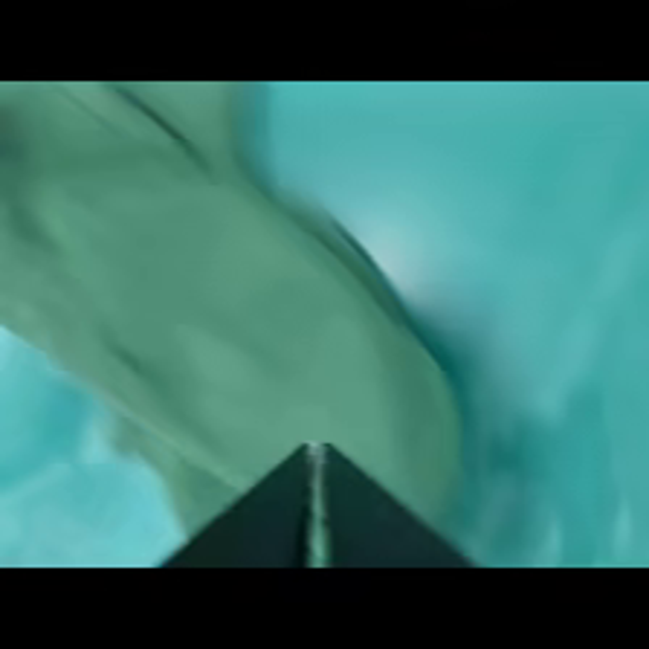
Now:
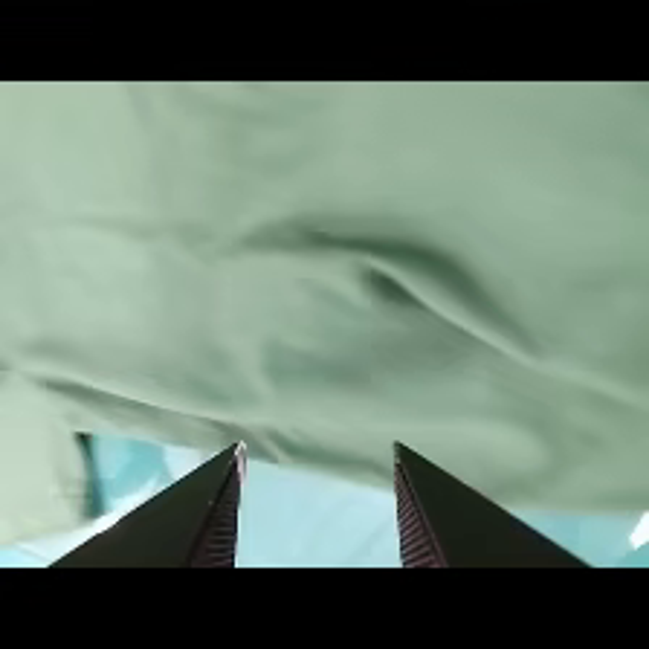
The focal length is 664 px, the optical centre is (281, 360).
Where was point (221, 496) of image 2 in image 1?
on the gripper
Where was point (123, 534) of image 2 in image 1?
on the gripper
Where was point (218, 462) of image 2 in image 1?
on the gripper
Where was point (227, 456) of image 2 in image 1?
on the gripper
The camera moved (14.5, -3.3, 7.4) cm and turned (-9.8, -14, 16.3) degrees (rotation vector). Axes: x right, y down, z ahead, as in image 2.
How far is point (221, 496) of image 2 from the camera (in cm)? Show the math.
Match in image 1: it moves with the camera, so can't triangulate
Estimated depth ≈ 13.3 cm
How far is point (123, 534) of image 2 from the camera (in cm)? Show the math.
Match in image 1: it moves with the camera, so can't triangulate
Estimated depth ≈ 11.3 cm
